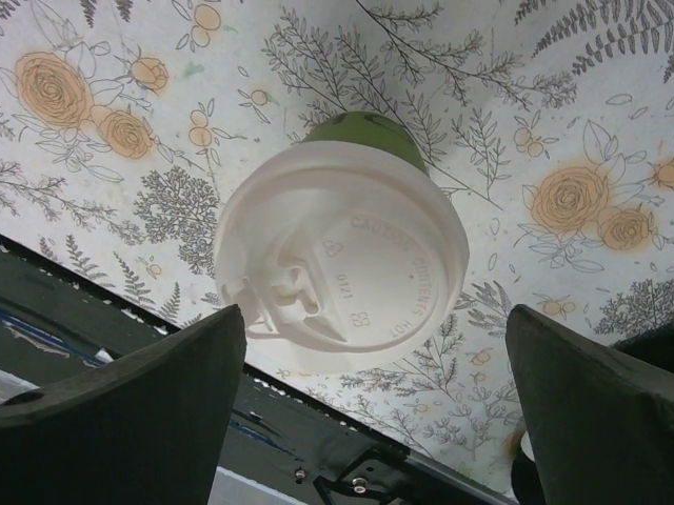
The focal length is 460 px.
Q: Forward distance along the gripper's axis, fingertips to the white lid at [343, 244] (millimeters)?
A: 13 millimeters.
